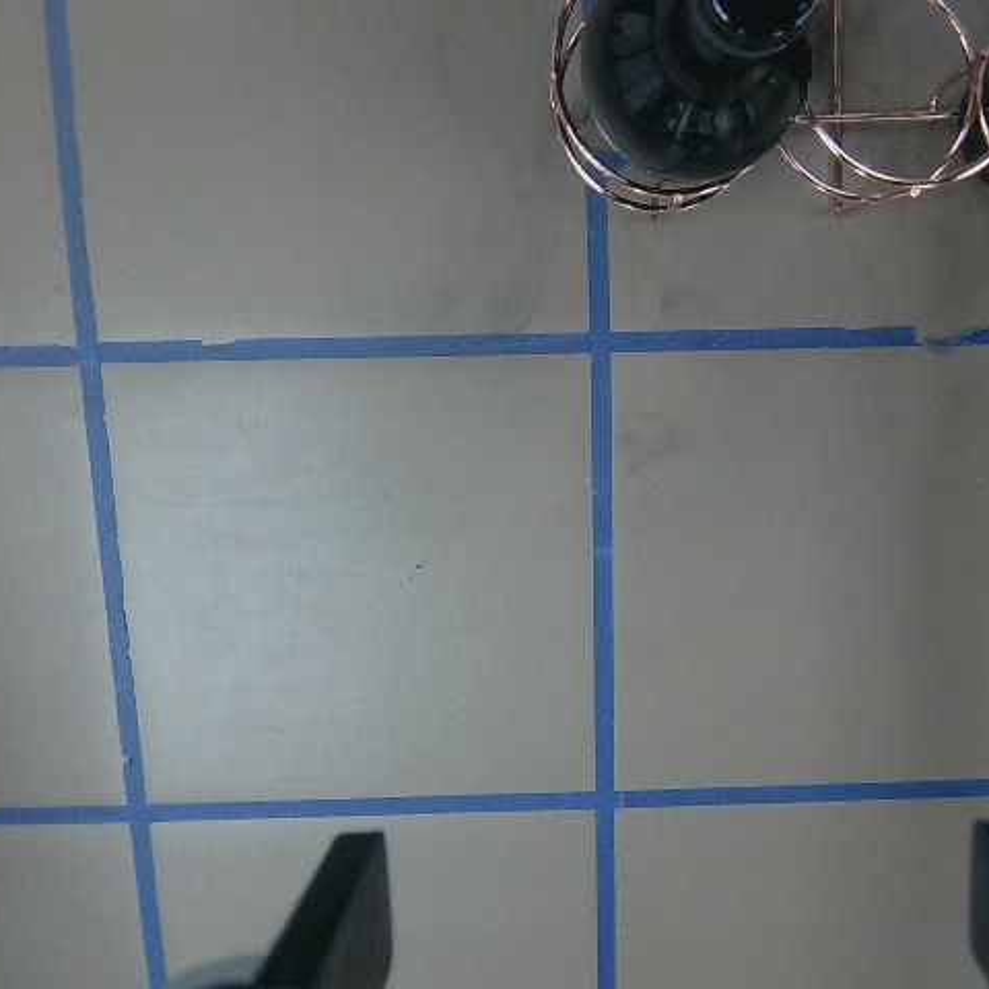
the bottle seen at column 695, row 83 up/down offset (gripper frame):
up: 16 cm
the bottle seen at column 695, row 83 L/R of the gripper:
right
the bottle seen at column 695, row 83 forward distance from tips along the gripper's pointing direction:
12 cm
